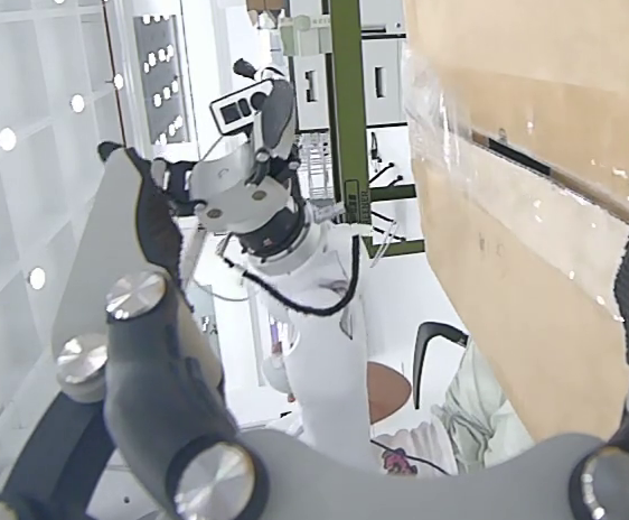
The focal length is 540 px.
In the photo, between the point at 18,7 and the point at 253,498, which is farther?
the point at 18,7

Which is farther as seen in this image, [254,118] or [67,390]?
[254,118]

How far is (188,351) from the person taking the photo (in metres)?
0.09

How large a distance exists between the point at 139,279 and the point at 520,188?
0.14 m

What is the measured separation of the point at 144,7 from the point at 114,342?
719.6cm

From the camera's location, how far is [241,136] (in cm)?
49.2

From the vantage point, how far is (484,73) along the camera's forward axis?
198 millimetres

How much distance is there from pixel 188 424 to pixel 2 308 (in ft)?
19.90

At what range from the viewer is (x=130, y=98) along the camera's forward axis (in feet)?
22.06

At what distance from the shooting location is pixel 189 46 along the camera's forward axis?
20.498 ft

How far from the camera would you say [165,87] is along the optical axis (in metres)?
6.61

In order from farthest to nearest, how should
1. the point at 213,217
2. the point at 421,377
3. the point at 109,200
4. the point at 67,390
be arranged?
the point at 421,377, the point at 213,217, the point at 109,200, the point at 67,390

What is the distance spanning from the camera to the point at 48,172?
6.00m

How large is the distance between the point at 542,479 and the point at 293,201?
422 millimetres

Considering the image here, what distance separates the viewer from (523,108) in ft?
0.56

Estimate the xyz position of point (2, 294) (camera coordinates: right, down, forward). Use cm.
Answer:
(-270.3, 25.0, 549.1)

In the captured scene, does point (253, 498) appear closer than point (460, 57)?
Yes

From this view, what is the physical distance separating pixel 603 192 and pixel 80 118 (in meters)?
6.98

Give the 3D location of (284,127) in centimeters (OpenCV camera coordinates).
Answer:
(-2.4, -9.3, 38.5)

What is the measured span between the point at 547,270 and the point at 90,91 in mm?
7133

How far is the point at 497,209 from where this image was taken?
222 mm

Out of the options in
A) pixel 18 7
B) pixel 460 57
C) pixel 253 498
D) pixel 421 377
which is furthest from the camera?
pixel 18 7

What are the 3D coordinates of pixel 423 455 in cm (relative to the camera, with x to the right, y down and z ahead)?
(17.8, 31.8, 95.4)
